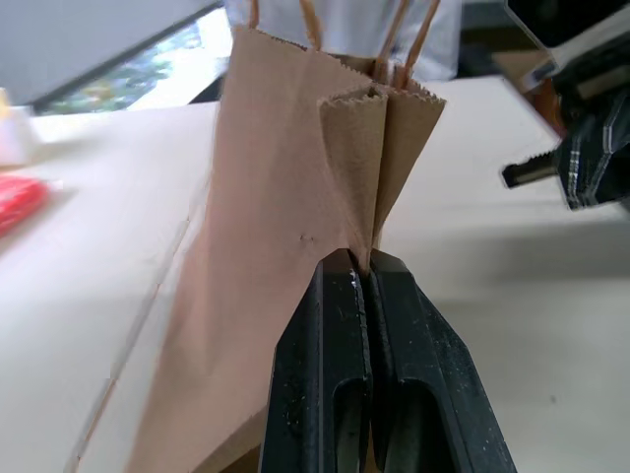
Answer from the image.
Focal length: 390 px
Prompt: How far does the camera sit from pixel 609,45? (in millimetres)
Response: 159 millimetres from the camera.

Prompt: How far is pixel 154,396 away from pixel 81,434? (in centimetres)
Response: Estimated: 4.5 centimetres.

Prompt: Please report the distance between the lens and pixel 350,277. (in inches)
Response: Approximately 2.9 inches.

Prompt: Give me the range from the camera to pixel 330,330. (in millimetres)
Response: It's about 64 millimetres away.

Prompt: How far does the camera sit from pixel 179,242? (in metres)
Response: Around 0.350 metres.

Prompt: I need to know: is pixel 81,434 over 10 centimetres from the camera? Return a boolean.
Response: True

